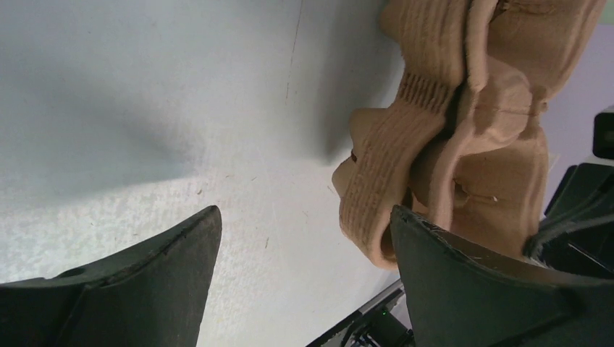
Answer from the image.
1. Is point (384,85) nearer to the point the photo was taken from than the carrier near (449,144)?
No.
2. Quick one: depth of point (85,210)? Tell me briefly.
Depth: 12.7 centimetres.
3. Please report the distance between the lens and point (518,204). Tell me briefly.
Around 18.1 centimetres.
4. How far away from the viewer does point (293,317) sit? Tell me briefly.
It's about 35.0 centimetres away.
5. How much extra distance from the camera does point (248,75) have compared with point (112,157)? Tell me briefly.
Depth difference is 2.5 centimetres.
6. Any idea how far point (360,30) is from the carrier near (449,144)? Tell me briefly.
8.8 centimetres or so.
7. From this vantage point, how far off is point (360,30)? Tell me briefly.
Roughly 18.5 centimetres from the viewpoint.
